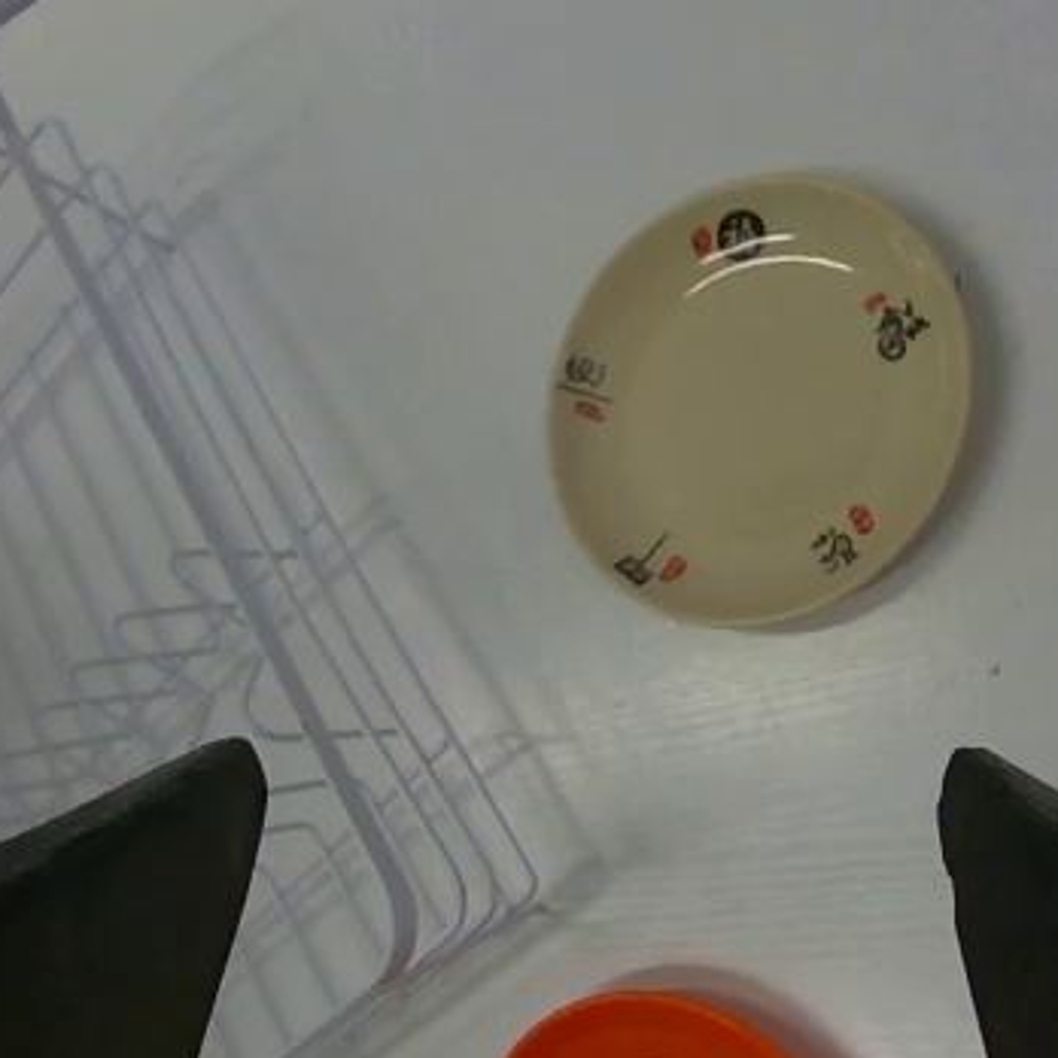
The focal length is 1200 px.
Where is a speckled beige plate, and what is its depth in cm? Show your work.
Pixel: (758, 396)
Edges: (760, 177), (760, 621)
Size in pixels = 621 - 177 = 444 px
Actual size ≈ 15.2 cm
Distance from the camera = focal length * actual size / size in pixels = 1200 * 15.2 / 444 = 41.1 cm
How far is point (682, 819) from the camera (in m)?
0.410
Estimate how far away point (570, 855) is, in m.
0.430
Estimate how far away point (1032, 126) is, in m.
0.372
